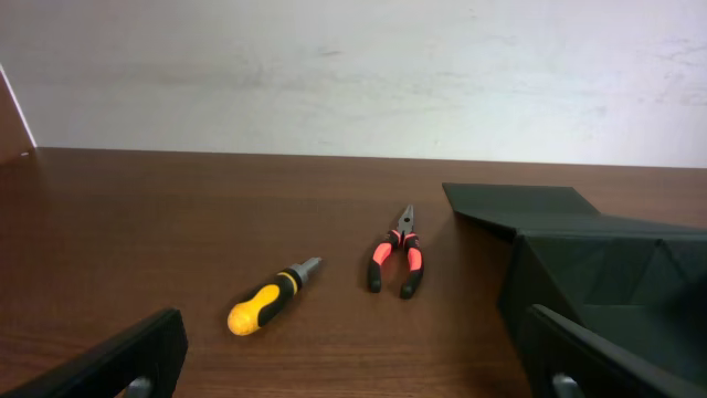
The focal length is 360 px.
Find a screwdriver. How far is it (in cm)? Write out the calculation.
Position in the image: (256, 310)
Opposite edges: (266, 284), (284, 304)
Apparent span = √((284 - 266)² + (304 - 284)²) = 27 px
Actual span ≈ 2.3 cm
Distance = focal length × actual span / apparent span = 360 × 2.3 / 27 = 30.7 cm
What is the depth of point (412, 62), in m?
0.550
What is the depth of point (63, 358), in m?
0.269
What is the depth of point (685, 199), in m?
0.528
